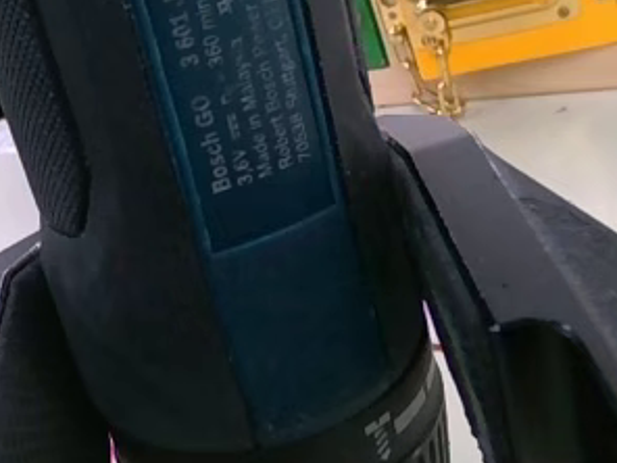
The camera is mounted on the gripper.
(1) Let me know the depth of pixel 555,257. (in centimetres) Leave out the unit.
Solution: 6.5
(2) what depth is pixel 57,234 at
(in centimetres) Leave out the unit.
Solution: 7.0
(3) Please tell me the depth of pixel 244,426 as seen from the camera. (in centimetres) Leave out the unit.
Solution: 7.4
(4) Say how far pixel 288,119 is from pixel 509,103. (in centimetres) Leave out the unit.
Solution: 37.2
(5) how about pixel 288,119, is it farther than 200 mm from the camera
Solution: No.
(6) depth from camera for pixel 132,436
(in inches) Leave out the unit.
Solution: 3.1
